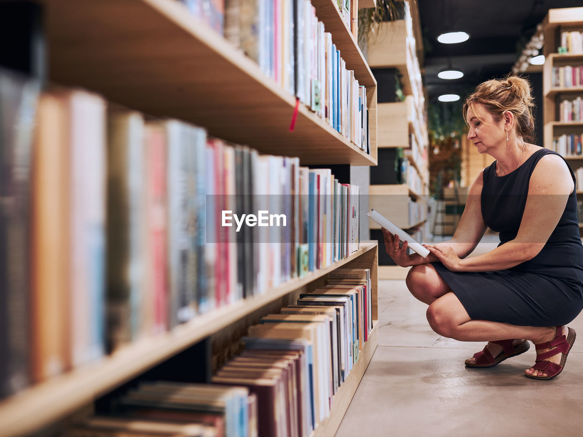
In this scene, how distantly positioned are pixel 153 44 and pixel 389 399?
1.32 metres

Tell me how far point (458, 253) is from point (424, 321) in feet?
2.48

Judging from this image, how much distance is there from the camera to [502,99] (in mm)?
1769

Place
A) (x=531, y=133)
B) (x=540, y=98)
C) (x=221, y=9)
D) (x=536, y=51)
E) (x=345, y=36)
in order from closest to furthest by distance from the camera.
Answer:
(x=221, y=9), (x=345, y=36), (x=531, y=133), (x=536, y=51), (x=540, y=98)

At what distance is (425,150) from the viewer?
333 inches

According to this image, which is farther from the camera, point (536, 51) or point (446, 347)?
point (536, 51)

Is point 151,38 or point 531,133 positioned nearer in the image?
point 151,38

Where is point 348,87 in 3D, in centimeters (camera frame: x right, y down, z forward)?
(19, -42, 159)

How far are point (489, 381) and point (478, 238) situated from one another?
0.58 m

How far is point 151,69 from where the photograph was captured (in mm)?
685

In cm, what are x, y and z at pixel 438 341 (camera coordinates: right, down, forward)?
(67, 56, 222)

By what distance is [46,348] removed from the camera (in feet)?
1.34

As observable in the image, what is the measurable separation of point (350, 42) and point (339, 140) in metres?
0.44

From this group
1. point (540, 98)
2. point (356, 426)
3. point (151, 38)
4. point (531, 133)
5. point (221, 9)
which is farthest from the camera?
point (540, 98)

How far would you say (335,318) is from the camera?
4.27 feet

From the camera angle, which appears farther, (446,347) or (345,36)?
(446,347)

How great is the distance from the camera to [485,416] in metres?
1.40

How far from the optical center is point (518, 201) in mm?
1755

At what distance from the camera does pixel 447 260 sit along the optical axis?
1805 mm

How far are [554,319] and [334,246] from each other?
35.3 inches

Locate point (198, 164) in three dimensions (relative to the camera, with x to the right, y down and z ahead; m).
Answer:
(-0.11, -0.07, 0.61)

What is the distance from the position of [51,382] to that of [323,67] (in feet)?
3.41

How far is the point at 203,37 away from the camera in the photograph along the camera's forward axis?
1.89ft
